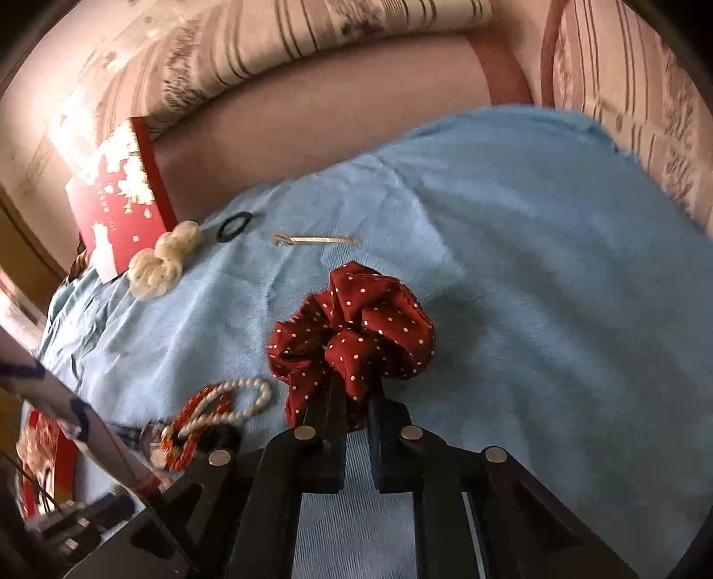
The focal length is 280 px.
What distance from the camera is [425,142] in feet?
0.998

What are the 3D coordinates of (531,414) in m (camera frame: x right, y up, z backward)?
(0.085, -0.051, -0.102)

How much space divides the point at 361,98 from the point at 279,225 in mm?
239

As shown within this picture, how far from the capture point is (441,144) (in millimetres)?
285

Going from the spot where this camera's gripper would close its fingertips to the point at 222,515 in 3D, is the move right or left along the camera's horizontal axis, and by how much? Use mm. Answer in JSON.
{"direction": "left", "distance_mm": 32}

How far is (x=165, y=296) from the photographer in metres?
0.264

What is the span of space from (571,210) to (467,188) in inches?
3.87

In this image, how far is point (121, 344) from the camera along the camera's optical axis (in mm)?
234

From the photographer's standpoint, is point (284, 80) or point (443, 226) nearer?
point (443, 226)

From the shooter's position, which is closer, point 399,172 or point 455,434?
point 455,434

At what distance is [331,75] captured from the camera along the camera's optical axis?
0.288 metres

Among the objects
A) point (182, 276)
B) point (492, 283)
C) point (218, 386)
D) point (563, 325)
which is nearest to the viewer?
point (563, 325)

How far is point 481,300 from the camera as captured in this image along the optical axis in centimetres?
14.2

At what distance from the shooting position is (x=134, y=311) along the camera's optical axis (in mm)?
264

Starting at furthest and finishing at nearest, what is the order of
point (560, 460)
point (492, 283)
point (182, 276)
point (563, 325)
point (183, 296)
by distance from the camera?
point (182, 276) → point (183, 296) → point (492, 283) → point (563, 325) → point (560, 460)

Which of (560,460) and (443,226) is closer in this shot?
(560,460)

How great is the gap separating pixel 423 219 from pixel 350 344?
13.6cm

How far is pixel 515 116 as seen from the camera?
268 millimetres

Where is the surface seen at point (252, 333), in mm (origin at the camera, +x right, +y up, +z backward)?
(-74, -19, -192)

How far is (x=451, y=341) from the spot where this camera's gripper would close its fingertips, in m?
0.056

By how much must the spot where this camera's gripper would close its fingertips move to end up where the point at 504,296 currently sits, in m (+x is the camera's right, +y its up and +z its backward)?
(0.085, 0.043, -0.008)

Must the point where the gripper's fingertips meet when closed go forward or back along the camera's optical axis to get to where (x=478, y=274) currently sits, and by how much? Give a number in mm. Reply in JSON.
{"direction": "forward", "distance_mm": 21}

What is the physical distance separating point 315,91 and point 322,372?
39.3cm

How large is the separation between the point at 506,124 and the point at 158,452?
51.7 centimetres

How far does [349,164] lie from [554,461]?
0.369 m

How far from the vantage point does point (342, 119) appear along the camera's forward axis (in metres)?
0.333

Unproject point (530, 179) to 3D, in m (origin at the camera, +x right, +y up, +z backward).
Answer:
(0.169, 0.121, -0.198)
